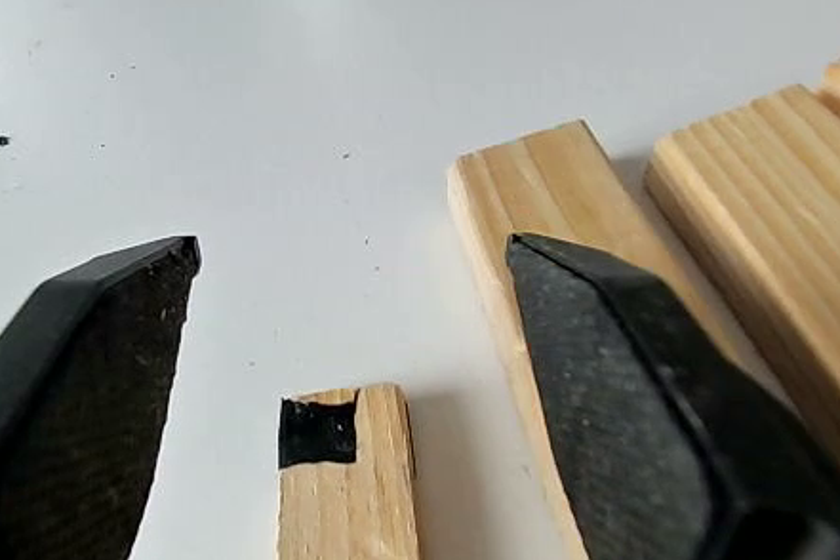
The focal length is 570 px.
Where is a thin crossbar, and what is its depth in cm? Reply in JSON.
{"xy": [347, 507], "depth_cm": 10.8}
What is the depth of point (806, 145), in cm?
13.2
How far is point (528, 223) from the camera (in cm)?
13.7
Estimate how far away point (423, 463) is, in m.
0.119
